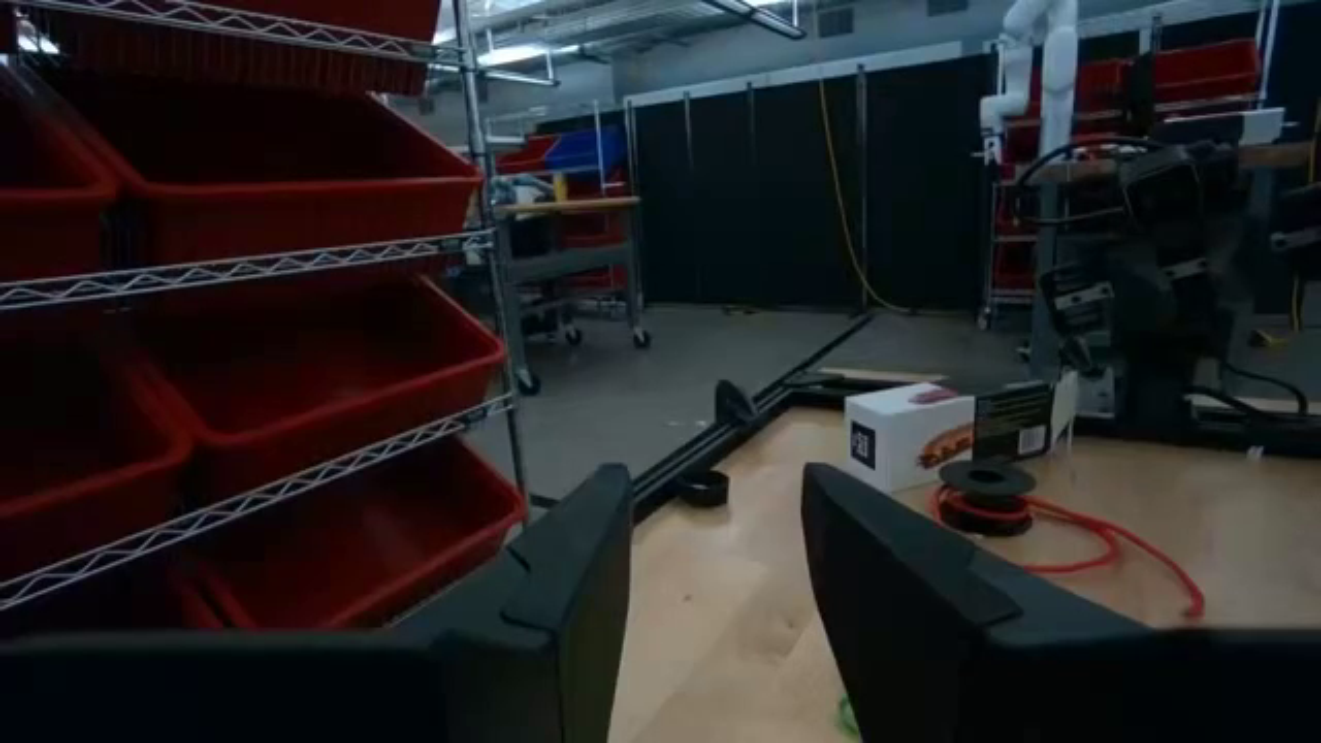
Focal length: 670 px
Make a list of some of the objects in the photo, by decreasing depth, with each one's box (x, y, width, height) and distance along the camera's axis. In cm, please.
red plastic bin: [495, 134, 64, 41], 469.2 cm
workbench: [495, 196, 155, 198], 369.7 cm
red plastic bin: [1152, 39, 107, 64], 288.3 cm
red plastic bin: [196, 438, 330, 191], 121.0 cm
red plastic bin: [47, 72, 432, 192], 113.6 cm
red plastic bin: [138, 279, 366, 223], 112.6 cm
red plastic bin: [31, 10, 396, 85], 88.7 cm
red plastic bin: [0, 341, 190, 237], 87.9 cm
metal wire shelf: [0, 229, 491, 83], 83.3 cm
red plastic bin: [0, 78, 116, 203], 73.5 cm
black tape roll: [675, 471, 54, 37], 57.0 cm
white cardboard box: [846, 384, 130, 107], 55.4 cm
black spool: [939, 462, 97, 75], 48.7 cm
orange cord: [931, 485, 274, 134], 47.3 cm
workbench: [611, 384, 710, 359], 39.4 cm

